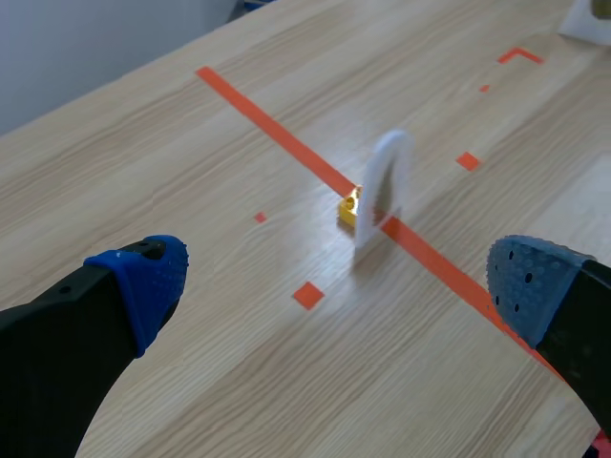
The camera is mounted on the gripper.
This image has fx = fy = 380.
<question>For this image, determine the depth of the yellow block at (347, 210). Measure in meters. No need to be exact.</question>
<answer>0.34 m</answer>
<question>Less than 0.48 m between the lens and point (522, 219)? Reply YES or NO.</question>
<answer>YES</answer>
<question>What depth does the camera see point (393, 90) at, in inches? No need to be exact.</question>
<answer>17 in</answer>
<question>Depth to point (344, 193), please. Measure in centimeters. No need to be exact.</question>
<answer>36 cm</answer>
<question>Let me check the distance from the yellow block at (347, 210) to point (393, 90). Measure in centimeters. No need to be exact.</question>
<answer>19 cm</answer>
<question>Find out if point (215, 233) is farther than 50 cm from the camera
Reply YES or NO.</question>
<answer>NO</answer>
